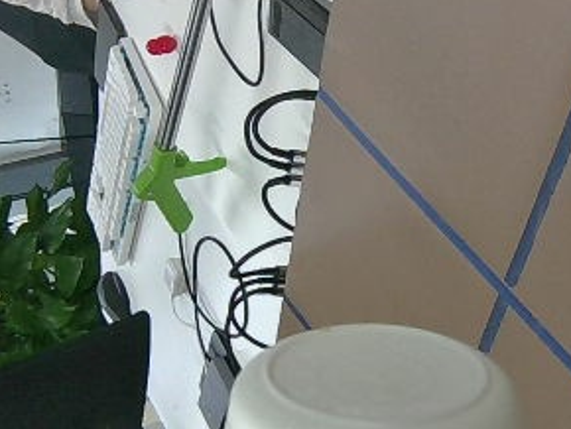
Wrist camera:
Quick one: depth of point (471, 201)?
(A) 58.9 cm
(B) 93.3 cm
A
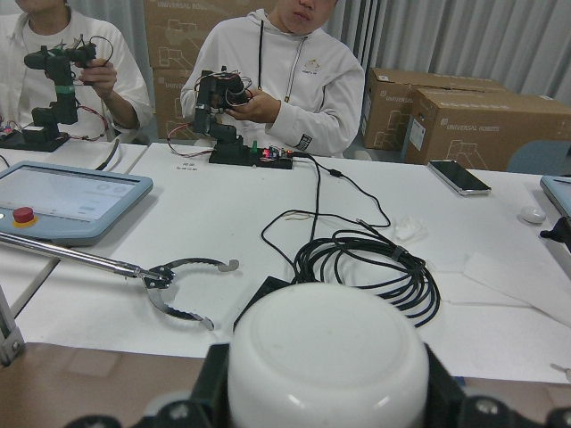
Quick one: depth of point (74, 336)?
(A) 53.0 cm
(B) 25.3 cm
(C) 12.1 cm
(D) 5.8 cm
A
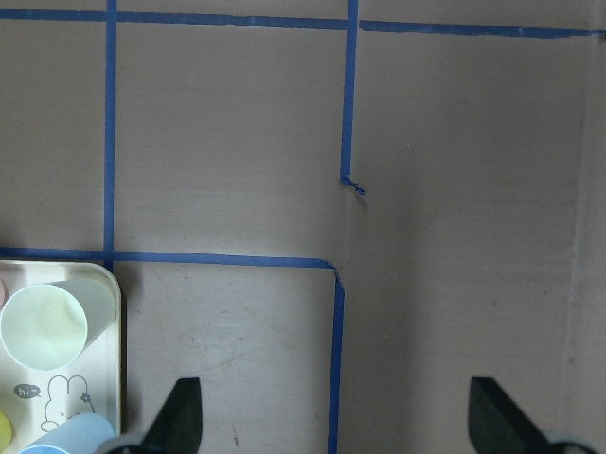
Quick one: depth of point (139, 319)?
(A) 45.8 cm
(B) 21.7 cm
A
